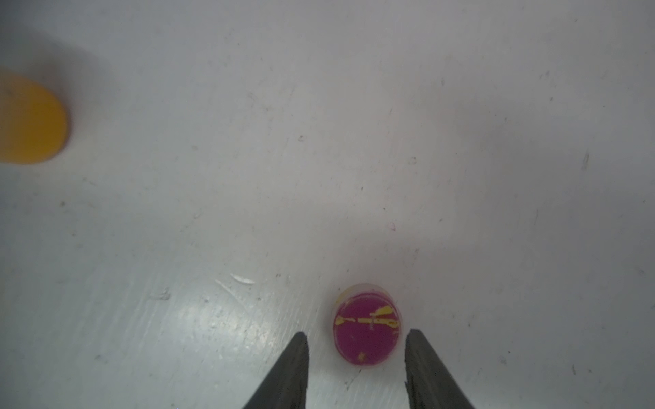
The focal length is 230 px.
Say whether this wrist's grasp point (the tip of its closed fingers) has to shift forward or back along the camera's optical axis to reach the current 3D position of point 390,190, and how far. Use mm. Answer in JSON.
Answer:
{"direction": "forward", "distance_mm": 24}

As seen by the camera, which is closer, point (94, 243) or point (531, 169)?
point (94, 243)

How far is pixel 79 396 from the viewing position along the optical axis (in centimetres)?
10.1

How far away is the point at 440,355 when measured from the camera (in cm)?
11.9

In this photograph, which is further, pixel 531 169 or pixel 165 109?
pixel 531 169

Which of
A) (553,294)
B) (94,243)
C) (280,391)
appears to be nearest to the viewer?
(280,391)

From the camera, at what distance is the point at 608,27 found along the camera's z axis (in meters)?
0.14

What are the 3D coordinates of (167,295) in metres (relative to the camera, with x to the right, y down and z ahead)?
(-0.082, 0.036, 0.105)

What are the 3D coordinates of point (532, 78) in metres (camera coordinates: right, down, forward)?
(0.107, -0.073, 0.131)

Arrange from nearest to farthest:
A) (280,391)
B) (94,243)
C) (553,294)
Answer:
(280,391) < (94,243) < (553,294)

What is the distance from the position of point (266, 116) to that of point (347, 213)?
60mm

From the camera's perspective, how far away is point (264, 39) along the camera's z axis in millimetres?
113

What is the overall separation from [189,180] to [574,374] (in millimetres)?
227

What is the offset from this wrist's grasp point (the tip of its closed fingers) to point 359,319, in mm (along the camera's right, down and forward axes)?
(6, -8, 4)

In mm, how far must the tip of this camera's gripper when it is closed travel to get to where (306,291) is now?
30

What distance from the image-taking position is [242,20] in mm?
112

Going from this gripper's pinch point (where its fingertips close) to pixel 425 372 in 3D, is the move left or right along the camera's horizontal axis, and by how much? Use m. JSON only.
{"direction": "right", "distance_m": 0.024}

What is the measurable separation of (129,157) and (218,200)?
0.140 ft

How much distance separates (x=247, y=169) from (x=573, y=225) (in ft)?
0.59

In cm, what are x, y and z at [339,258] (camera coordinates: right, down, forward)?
(-0.2, 2.1, 11.5)

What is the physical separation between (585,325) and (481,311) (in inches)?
2.57

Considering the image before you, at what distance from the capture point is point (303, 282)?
11.2 cm

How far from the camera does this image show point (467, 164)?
0.12 meters

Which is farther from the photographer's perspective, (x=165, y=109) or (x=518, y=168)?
(x=518, y=168)

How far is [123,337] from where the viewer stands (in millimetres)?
103

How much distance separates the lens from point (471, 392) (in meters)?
0.12

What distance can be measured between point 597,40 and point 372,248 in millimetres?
180
